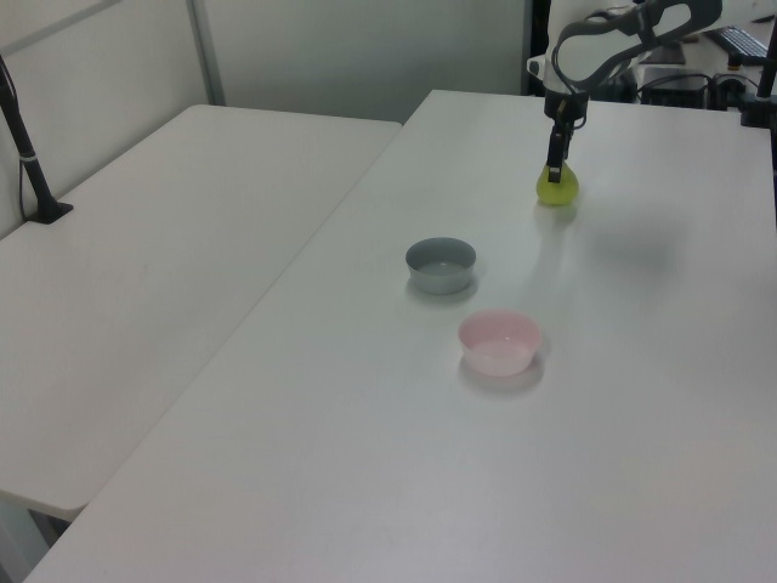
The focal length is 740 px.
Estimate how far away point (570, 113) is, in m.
1.282
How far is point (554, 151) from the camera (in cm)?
129.6
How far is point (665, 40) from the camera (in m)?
1.017
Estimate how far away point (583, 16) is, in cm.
117.3
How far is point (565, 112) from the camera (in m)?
1.282
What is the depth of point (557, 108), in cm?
128.3
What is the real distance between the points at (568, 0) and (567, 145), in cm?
25.3
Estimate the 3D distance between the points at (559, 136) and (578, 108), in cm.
5.8
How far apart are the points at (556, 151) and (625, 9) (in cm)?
25.5
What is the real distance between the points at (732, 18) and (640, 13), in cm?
11.8
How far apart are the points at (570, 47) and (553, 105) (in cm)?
18.9
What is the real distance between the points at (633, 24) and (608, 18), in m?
0.088
